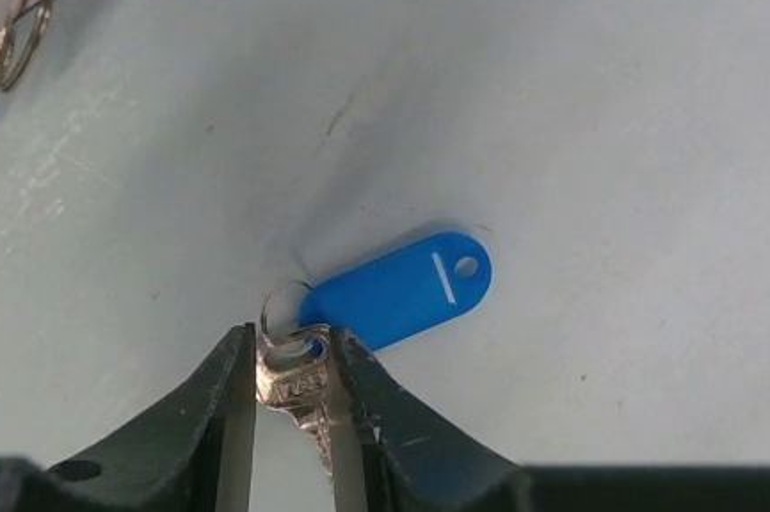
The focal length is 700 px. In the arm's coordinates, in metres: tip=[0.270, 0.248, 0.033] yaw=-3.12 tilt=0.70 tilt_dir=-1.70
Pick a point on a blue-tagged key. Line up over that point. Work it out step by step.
Blue-tagged key: pixel (436, 278)
Spot straight below the gripper: (280, 317)
Error right in the image ≈ 0.037 m
Error up in the image ≈ 0.010 m
Image right, in the arm's axes = (cos(yaw), sin(yaw)) = (cos(-3.12), sin(-3.12)) = (-1.000, -0.022)
Image up, in the arm's axes = (-sin(yaw), cos(yaw)) = (0.022, -1.000)
Move = error right × image right + error up × image up = 0.037 × (-1.000, -0.022) + 0.010 × (0.022, -1.000) = (-0.037, -0.011) m
Goal = tip + move = (0.270, 0.248) + (-0.037, -0.011) = (0.233, 0.237) m
Distance to move = √((-0.037)² + (-0.011)²) = 0.039 m
Lined up already (within 0.02 m)? 0.039 ≥ 0.02, so no
